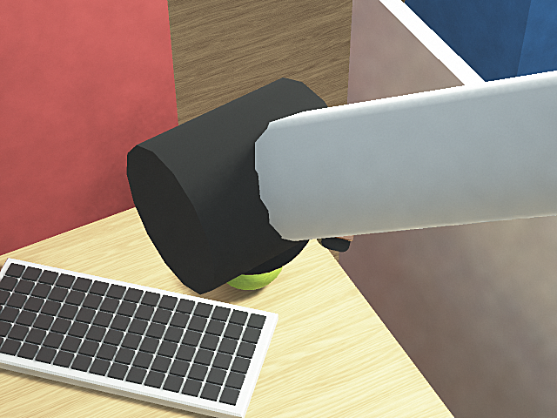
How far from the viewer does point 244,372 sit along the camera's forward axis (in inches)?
42.77

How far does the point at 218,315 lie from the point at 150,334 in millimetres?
71

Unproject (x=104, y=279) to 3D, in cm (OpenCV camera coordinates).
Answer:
(-18.4, 7.4, 117.5)

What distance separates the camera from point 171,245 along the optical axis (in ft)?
1.540

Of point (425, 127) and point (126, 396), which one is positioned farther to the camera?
point (126, 396)

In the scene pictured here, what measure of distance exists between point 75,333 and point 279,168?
0.728 m

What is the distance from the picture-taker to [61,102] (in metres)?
1.504

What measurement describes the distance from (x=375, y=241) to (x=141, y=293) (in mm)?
369

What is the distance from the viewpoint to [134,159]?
18.19 inches

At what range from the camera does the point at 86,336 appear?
1118 mm

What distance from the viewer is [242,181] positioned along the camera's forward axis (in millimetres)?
438

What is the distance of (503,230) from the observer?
3.642 feet

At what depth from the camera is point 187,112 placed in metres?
2.584

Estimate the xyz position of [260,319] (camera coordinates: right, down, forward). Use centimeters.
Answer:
(-1.8, 11.2, 113.3)

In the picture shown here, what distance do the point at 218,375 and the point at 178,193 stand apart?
26.36 inches

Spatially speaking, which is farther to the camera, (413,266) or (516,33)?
(516,33)

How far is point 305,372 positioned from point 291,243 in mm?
659

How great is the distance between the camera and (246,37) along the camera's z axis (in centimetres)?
278.6

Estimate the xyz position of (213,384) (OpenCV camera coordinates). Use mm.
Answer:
(-63, 170, 1080)

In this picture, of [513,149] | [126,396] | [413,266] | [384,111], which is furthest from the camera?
[413,266]

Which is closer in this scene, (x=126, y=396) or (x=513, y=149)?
(x=513, y=149)

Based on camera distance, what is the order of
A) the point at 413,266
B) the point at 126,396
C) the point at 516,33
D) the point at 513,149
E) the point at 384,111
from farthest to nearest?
the point at 516,33 → the point at 413,266 → the point at 126,396 → the point at 384,111 → the point at 513,149

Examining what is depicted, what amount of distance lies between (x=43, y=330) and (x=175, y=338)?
0.135 metres
